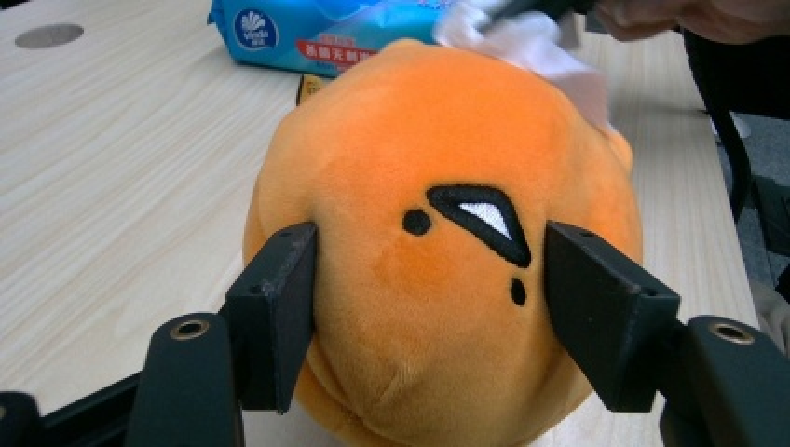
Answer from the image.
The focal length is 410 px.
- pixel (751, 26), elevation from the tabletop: 7.5cm.
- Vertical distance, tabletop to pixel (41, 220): 0.0cm.
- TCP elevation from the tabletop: 6.7cm.
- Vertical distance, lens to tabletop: 15.7cm.
